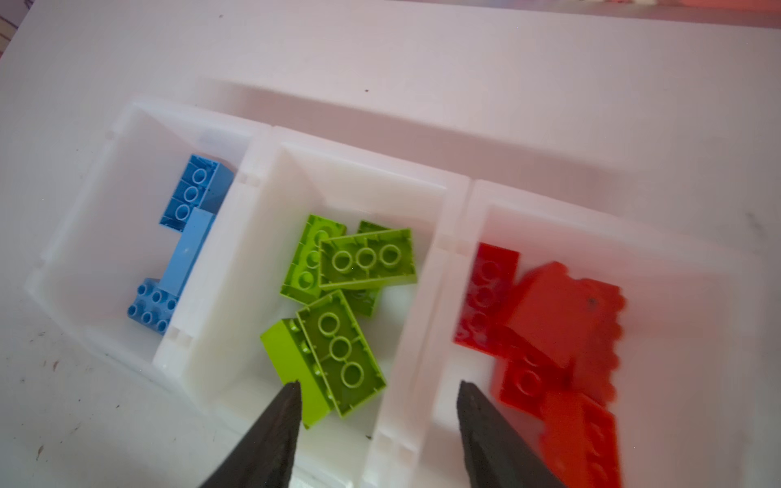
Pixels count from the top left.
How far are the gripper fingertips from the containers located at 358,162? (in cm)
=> 10.9 cm in a straight line.
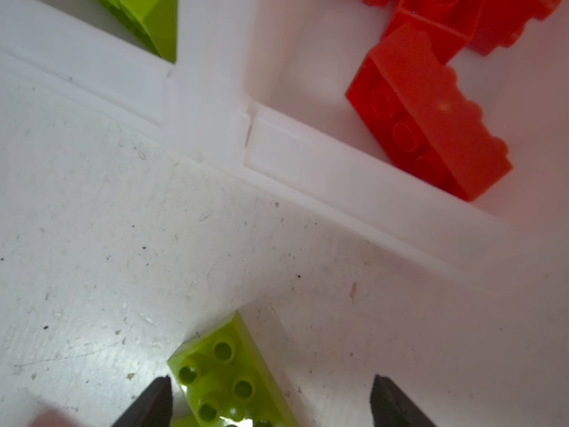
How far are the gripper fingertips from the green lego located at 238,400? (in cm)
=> 2.6 cm in a straight line.
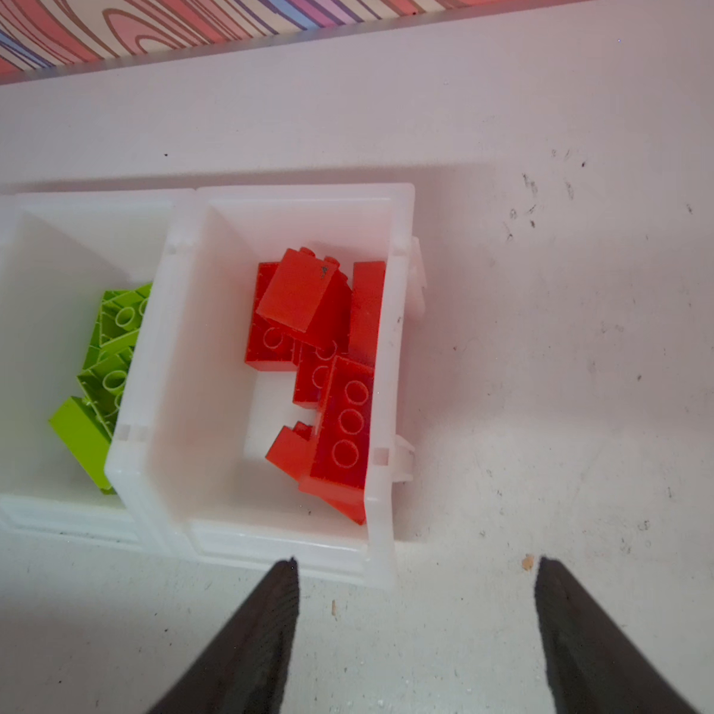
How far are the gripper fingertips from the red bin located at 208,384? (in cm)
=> 17.0 cm in a straight line.
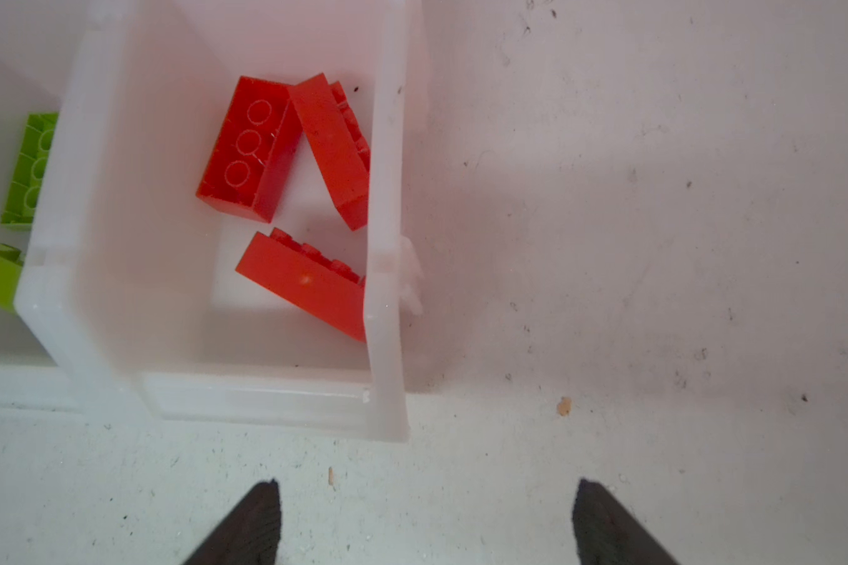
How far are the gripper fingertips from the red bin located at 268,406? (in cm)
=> 9.0 cm in a straight line.
